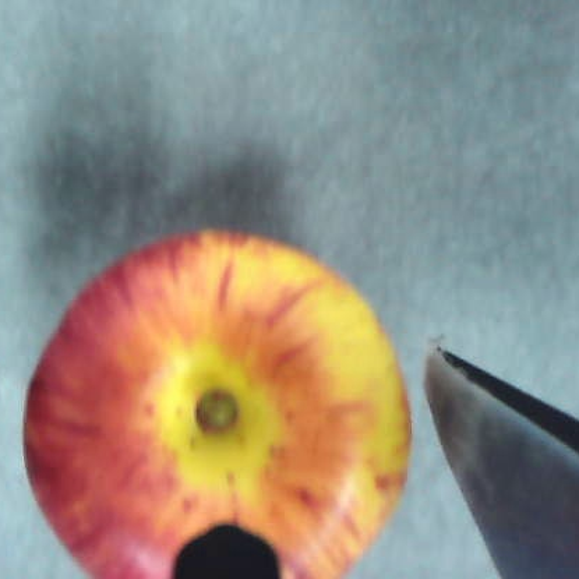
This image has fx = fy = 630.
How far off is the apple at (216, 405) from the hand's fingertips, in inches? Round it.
1 in
